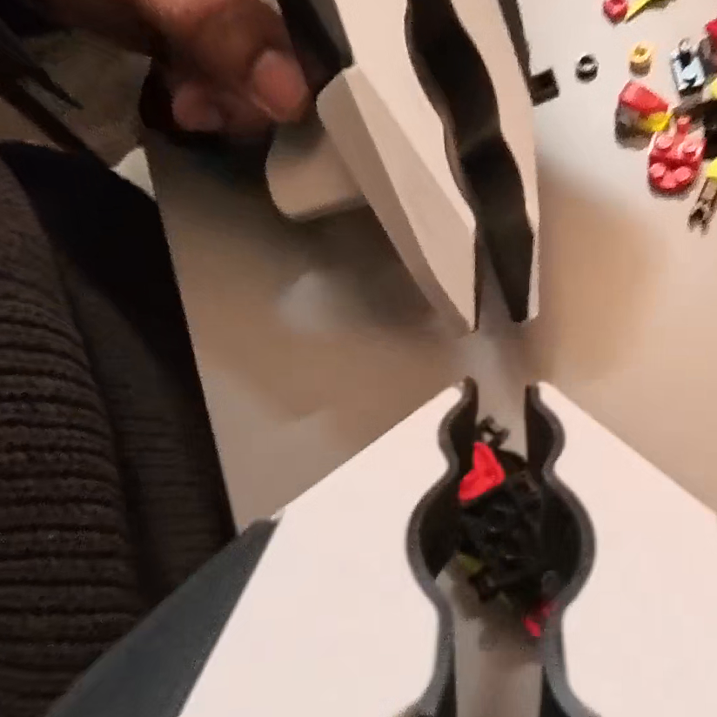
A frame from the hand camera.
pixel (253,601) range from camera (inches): 3.3
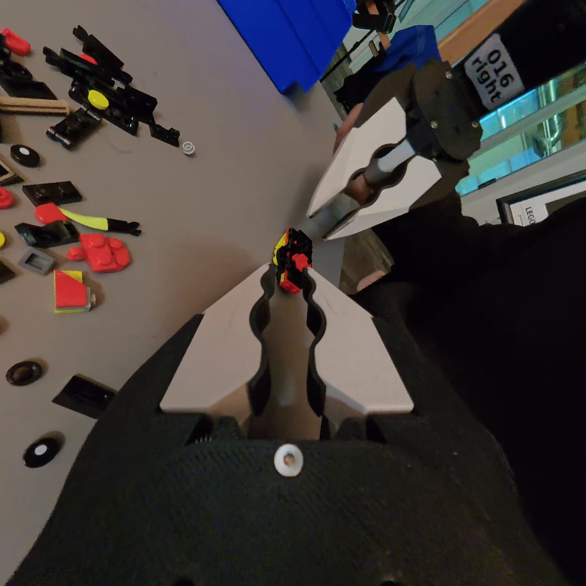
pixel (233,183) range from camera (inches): 7.5
